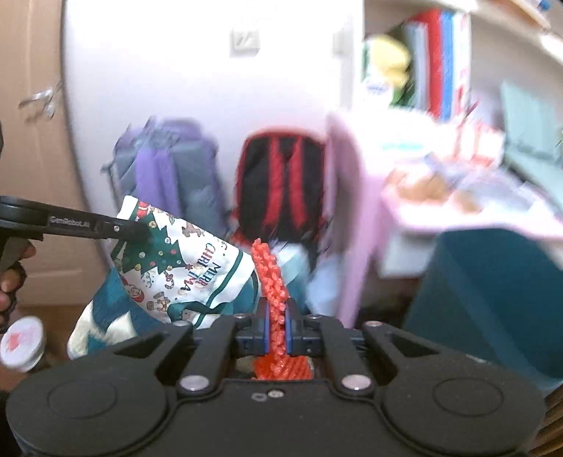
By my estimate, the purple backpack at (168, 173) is 0.674 m from the camera.
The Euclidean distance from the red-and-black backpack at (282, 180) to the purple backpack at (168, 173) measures 0.327 m.
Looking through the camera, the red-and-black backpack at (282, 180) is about 0.801 m away.
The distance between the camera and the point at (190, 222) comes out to 0.782 m.
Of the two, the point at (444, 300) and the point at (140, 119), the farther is the point at (140, 119).
